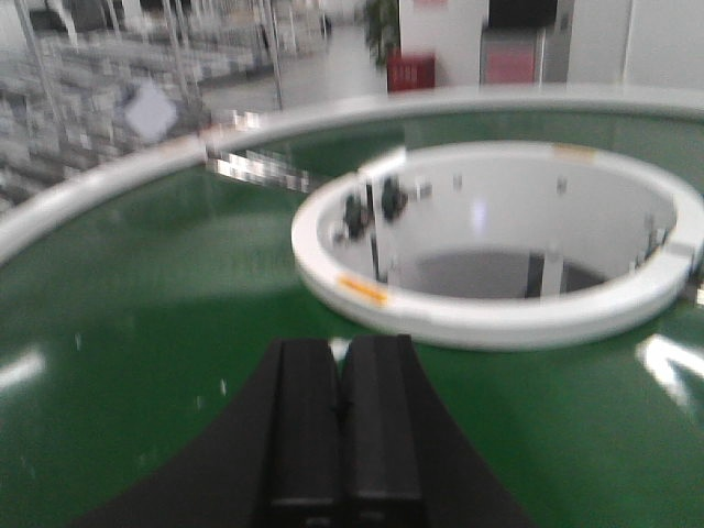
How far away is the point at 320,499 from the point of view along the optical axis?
0.08 meters

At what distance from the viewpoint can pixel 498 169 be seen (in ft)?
3.59

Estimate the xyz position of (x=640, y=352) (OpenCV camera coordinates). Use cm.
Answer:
(31.4, 12.0, 57.6)

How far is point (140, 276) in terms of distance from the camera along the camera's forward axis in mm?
820

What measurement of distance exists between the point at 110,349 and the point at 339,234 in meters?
0.42

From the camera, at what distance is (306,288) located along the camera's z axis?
0.75 m

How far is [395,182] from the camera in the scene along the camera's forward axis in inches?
41.39

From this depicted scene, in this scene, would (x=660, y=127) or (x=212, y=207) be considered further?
(x=660, y=127)

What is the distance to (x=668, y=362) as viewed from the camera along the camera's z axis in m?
0.56

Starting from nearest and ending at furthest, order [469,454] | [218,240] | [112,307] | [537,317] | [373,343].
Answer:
[469,454]
[373,343]
[537,317]
[112,307]
[218,240]

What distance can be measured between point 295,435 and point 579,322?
559mm

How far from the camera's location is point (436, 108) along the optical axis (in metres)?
1.55

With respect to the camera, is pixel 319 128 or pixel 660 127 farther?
pixel 319 128

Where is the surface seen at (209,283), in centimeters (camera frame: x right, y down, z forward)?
(-19.0, 6.5, 78.6)

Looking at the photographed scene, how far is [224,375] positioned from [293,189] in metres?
0.54

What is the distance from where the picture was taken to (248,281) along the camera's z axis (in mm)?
783

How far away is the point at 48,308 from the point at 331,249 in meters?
0.43

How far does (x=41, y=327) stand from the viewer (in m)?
0.72

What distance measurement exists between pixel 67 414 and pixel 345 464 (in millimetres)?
580

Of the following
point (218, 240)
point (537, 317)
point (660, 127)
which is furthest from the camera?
point (660, 127)

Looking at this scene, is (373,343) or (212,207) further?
(212,207)

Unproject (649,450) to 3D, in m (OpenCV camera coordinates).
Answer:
(0.264, 0.182, 0.470)

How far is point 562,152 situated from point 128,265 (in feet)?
2.64
